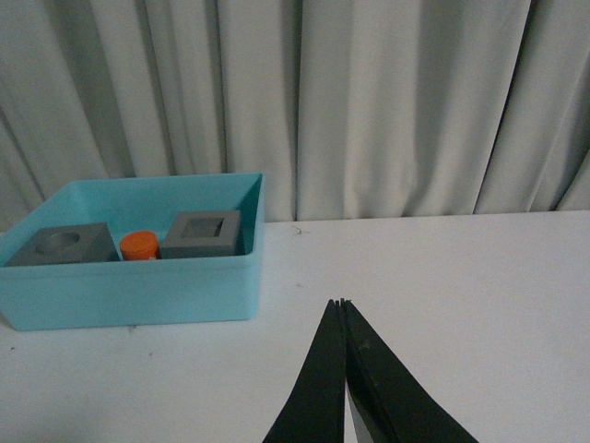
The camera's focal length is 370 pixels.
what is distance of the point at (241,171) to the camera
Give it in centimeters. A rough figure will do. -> Its depth is about 59 centimeters.
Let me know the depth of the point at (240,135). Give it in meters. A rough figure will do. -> 0.56 meters, roughly.
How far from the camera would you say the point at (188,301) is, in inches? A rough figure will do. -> Approximately 17 inches.
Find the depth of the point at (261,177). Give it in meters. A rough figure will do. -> Depth: 0.59 meters.
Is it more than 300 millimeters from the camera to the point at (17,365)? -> Yes
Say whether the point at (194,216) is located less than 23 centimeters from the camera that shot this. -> No
